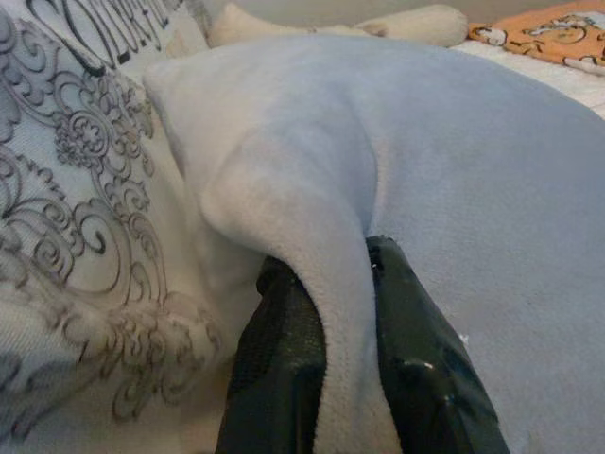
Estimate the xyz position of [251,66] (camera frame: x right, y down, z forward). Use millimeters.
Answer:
(-23, -69, 165)

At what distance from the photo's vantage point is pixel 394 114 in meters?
0.12

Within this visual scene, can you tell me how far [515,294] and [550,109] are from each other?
0.284ft

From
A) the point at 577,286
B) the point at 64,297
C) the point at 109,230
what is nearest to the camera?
the point at 577,286

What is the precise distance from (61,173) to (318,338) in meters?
0.19

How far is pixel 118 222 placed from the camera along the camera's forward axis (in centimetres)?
22.9

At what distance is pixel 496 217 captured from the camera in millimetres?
112

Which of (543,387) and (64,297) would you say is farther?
(64,297)

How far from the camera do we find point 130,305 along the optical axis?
0.20 metres

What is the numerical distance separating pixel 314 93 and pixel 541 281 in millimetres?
84

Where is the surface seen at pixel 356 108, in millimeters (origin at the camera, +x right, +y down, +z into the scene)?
(16, -38, 122)

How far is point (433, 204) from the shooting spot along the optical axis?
0.360ft

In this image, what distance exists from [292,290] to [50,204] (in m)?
0.17

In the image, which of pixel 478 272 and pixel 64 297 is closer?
pixel 478 272

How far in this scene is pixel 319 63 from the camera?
0.15 meters

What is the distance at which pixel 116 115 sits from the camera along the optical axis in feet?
0.91

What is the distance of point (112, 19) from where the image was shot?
1.157 ft

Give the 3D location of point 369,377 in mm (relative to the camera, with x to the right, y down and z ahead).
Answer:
(10, 23, 61)

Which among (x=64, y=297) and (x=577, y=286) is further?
(x=64, y=297)

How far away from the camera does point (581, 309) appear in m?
0.10

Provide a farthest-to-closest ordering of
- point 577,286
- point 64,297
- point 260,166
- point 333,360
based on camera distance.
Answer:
point 64,297
point 577,286
point 260,166
point 333,360

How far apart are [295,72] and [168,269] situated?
160mm
